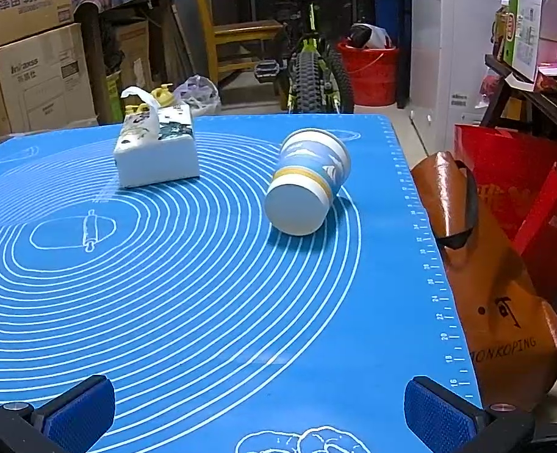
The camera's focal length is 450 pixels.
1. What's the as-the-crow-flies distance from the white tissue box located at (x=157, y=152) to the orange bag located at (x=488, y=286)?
roughly 49.5 centimeters
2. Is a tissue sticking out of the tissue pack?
Yes, a white tissue is sticking out of the top.
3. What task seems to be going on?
The gripper seems to be approaching a paper cup on the table, perhaps to pick it up.
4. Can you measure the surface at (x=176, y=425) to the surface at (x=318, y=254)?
Roughly 17.9 centimeters in a straight line.
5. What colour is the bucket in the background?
The bucket is red.
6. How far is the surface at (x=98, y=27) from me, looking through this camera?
Somewhere near 133.9 centimeters.
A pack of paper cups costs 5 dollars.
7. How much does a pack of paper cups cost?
A pack of paper cups costs 5 dollars.
